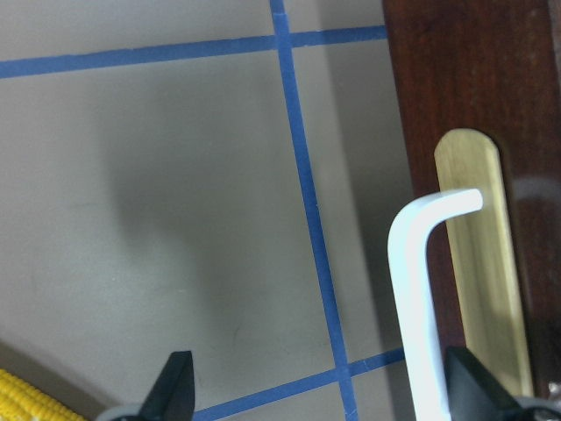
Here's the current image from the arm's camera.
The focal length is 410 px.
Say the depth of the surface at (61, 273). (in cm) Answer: 24.9 cm
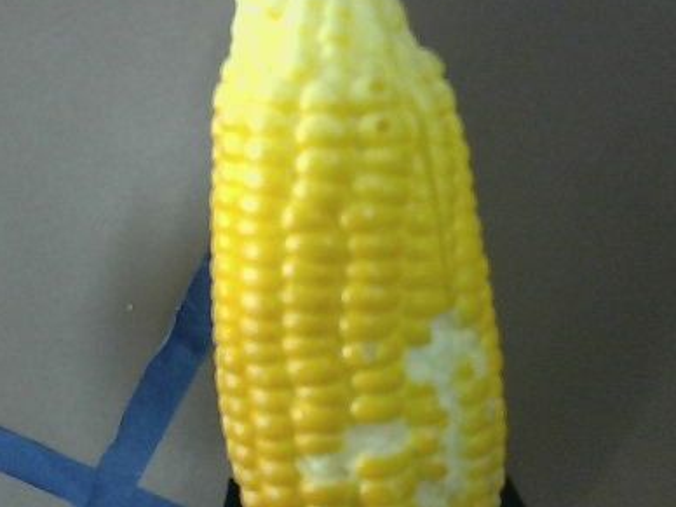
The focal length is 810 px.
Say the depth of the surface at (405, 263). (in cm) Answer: 11.6 cm
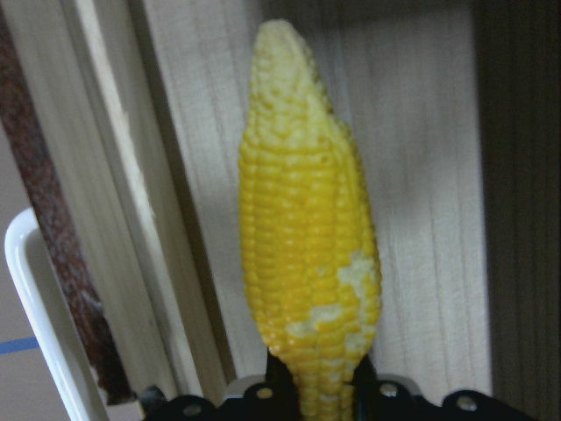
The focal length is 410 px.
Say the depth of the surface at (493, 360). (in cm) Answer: 20.4 cm
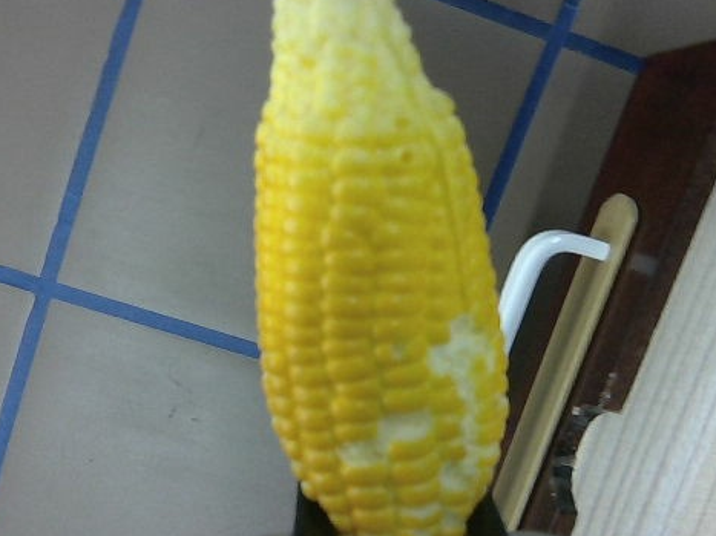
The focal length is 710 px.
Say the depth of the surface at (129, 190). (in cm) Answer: 41.8 cm
